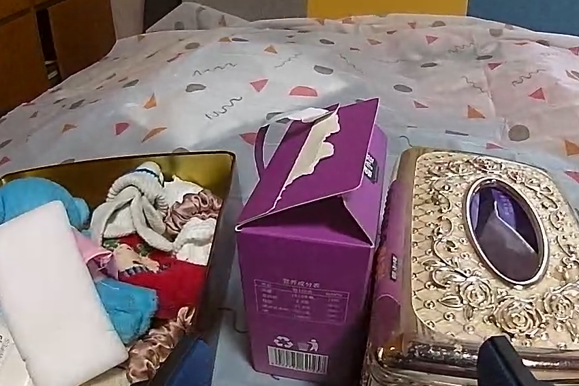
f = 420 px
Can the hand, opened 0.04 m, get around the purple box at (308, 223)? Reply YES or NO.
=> NO
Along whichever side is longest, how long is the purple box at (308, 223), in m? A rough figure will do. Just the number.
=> 0.15
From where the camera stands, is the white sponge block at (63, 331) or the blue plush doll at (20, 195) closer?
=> white sponge block
